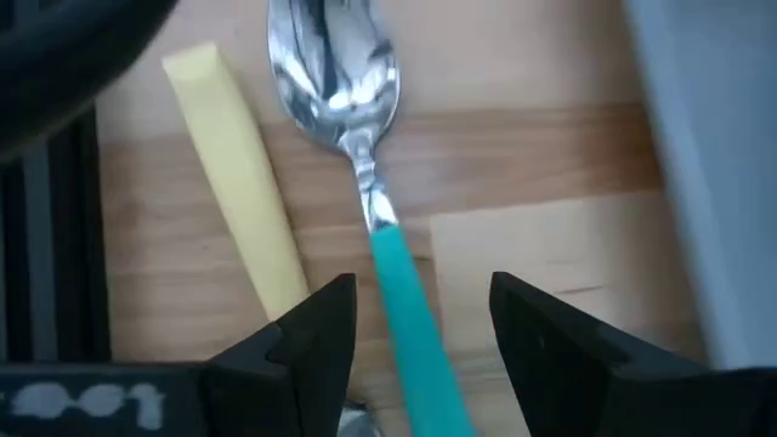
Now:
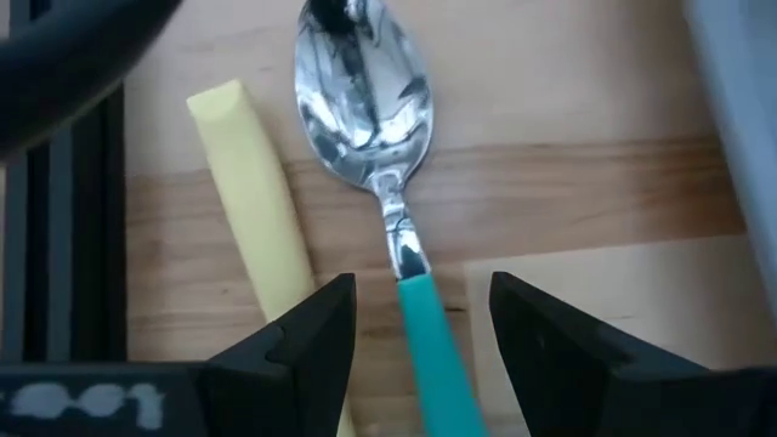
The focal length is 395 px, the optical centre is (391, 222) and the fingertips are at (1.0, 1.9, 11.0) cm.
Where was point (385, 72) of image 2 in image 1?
[356, 38]
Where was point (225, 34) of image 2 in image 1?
out of view
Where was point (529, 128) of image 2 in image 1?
[486, 94]
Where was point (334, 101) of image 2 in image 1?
[306, 62]
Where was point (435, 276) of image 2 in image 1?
[404, 231]
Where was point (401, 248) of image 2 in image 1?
[373, 206]
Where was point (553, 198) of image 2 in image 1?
[506, 158]
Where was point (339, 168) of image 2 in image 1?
[312, 129]
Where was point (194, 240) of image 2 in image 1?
[172, 200]
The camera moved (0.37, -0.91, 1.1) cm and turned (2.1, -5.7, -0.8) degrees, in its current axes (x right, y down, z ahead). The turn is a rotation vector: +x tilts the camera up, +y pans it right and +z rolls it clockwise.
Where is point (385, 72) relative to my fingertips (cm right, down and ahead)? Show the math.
Same point in image 1: (356, 38)
Lens distortion: small
With the camera's turn undone = (356, 38) rotated by (-2.1, 5.7, 0.8) degrees = (398, 56)
Shift in y = 56 - 72 = -16 px
Pixels from centre = 56 - 222 = -166 px
Depth = (focal length × move down - pixels from centre × move ahead) / shift = (395 × (-0.91) - (-166) × 1.1) / (-16) = (-359.45 - (-182.6)) / (-16) = -176.85 / (-16) = 11.1 cm
Right of the camera = (x - centre x) × depth / focal length = (385 - 391) × 11.1 / 395 = -0.2 cm
Down from the camera = (y - centre y) × depth / focal length = (72 - 222) × 11.1 / 395 = -4.2 cm
From the fingertips = (right, down, depth) - fingertips = (-0.2, -4.2, 11.1) - (1.0, 1.9, 11.0) = (-1.2, -6.1, 0.1) cm
Between the fingers? no
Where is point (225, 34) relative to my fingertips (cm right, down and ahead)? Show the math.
Same point in image 1: out of view, so can't triangulate
Depth by eye ≈ 13.6 cm
Right of the camera ≈ -5.8 cm
Down from the camera ≈ -6.6 cm
From the fingertips = (right, down, depth) - fingertips = (-5.8, -6.6, 13.6) - (1.0, 1.9, 11.0) = (-6.8, -8.5, 2.6) cm
Between the fingers? no
